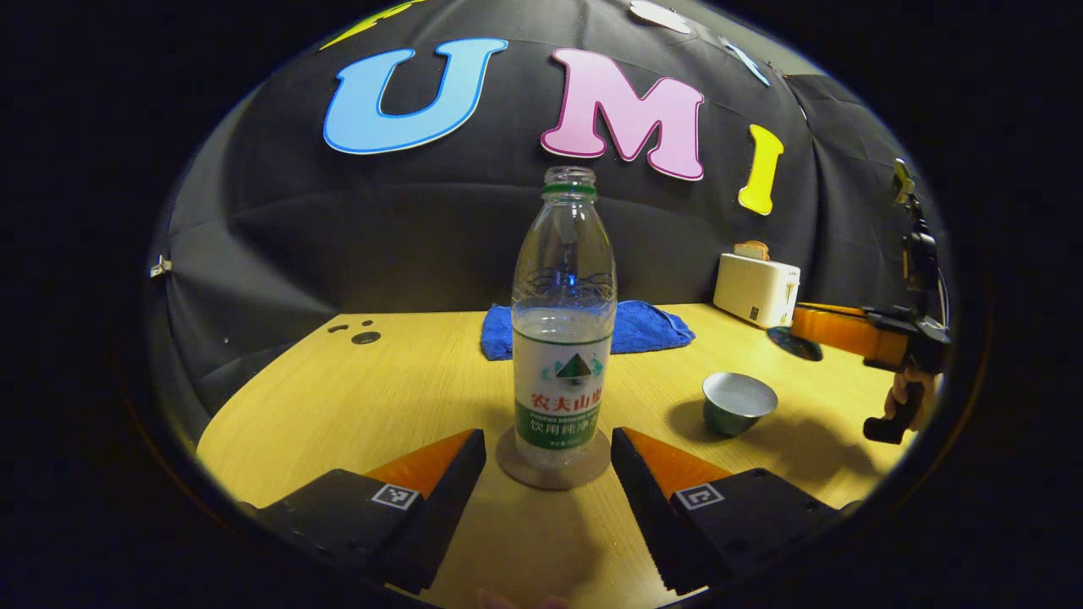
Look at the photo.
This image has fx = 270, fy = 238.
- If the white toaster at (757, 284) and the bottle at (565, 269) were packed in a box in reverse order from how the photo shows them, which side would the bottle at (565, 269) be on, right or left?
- right
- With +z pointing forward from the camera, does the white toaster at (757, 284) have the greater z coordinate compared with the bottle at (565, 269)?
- yes
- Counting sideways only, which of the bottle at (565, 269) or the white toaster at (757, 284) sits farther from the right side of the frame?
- the bottle
